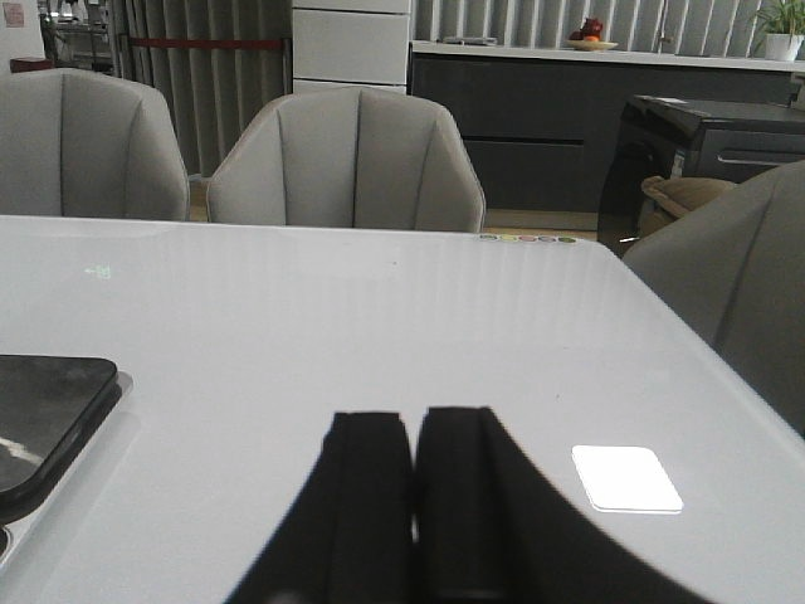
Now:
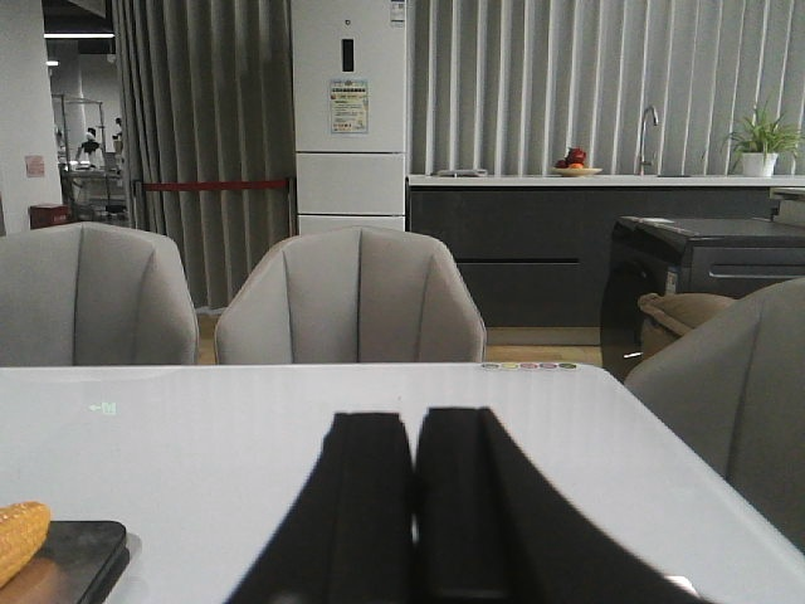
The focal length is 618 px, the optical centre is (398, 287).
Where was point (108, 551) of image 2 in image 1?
[99, 386]
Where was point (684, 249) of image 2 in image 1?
[696, 132]
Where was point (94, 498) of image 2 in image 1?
[86, 340]
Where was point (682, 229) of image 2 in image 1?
[695, 110]
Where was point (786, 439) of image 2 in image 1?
[778, 318]
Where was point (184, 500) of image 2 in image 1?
[176, 345]
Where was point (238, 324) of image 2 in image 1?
[230, 182]
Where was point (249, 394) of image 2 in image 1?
[242, 251]
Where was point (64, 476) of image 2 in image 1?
[54, 318]
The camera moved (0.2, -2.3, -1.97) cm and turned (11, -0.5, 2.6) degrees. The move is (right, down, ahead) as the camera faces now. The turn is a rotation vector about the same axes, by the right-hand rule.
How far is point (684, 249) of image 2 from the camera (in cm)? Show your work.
In image 1: (696, 132)
Lens distortion: small
With the camera's turn undone = (696, 132) rotated by (-11, 0.5, -2.6) degrees = (689, 240)
Shift in y = 240 - 249 = -9 px, too small to triangulate
Depth by eye ~ 177.6 cm
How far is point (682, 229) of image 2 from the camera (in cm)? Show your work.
In image 1: (695, 110)
Lens distortion: small
With the camera's turn undone = (695, 110) rotated by (-11, 0.5, -2.6) degrees = (685, 220)
Shift in y = 220 - 229 = -9 px, too small to triangulate
Depth by eye ~ 190.0 cm
